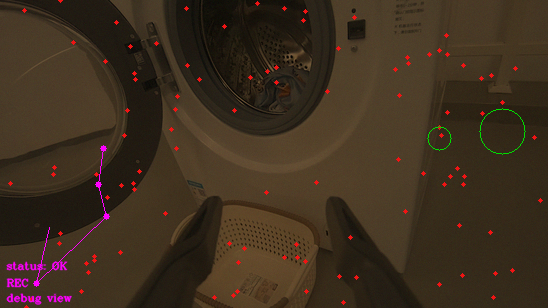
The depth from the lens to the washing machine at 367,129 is 37 centimetres.
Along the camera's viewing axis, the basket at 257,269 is 58 centimetres out.
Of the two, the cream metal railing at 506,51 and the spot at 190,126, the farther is the cream metal railing at 506,51.
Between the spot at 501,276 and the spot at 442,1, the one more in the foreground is the spot at 442,1.
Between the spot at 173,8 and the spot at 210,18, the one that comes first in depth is the spot at 173,8.
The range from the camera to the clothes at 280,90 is 58 centimetres.
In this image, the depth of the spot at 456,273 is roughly 50 centimetres.
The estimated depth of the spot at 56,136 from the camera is 41 centimetres.
